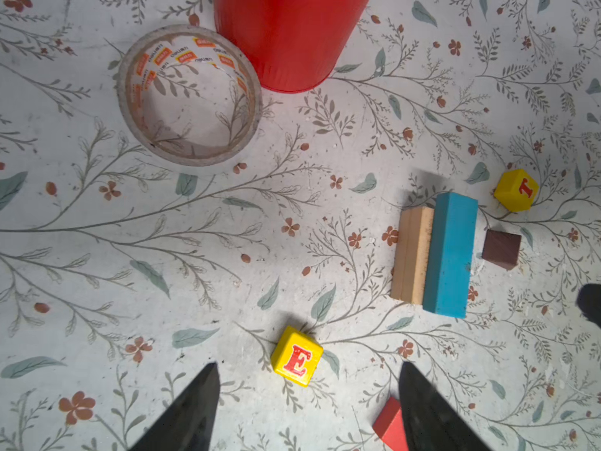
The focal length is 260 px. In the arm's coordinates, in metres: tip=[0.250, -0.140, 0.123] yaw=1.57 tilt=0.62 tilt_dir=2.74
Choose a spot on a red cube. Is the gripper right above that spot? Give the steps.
Red cube: at (390, 428)
Where the gripper would land: (266, 314)
Gap right in the image ≈ 0.099 m
Gap up in the image ≈ -0.088 m
Image right, in the arm's axes = (cos(yaw), sin(yaw)) = (cos(1.57), sin(1.57)) = (0.001, 1.000)
Image up, in the arm's axes = (-sin(yaw), cos(yaw)) = (-1.000, 0.001)
Move = gap right × image right + gap up × image up = 0.099 × (0.001, 1.000) + (-0.088) × (-1.000, 0.001) = (0.088, 0.099) m
Goal = tip + move = (0.250, -0.140) + (0.088, 0.099) = (0.338, -0.041) m
Length of the move = √(0.088² + 0.099²) = 0.132 m
Lined up (within 0.02 m)? 0.132 ≥ 0.02, so no
